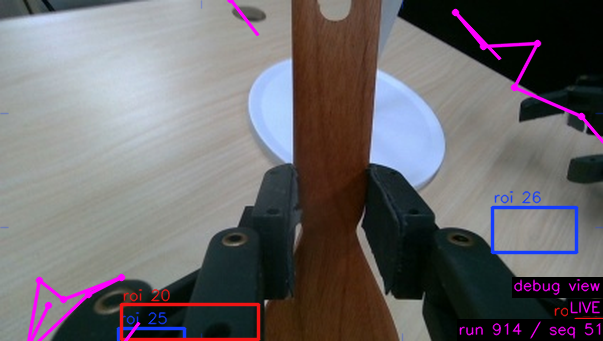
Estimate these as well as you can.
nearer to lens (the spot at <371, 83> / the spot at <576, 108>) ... The spot at <371, 83>.
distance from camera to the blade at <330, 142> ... 96 mm.
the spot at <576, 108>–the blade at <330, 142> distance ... 329 mm.
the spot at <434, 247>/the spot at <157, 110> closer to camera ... The spot at <434, 247>.
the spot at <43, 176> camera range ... 225 mm.
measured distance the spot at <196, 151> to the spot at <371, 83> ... 207 mm.
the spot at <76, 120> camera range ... 264 mm.
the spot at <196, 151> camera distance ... 267 mm.
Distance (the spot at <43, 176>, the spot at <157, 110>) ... 104 mm.
